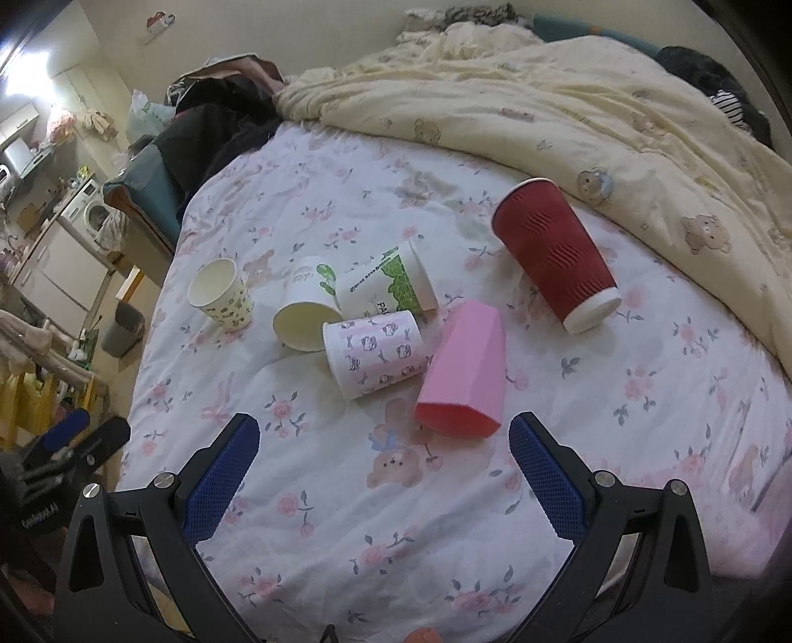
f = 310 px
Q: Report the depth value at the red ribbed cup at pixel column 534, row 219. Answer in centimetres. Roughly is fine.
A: That's 23 cm.
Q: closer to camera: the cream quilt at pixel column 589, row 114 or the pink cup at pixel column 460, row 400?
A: Looks like the pink cup.
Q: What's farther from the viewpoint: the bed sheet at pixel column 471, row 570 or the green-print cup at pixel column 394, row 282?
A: That's the green-print cup.
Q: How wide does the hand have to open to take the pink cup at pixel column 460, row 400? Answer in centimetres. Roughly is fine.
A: 6 cm
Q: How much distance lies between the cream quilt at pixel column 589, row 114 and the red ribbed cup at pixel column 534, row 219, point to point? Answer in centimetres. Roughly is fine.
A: I get 35 cm.
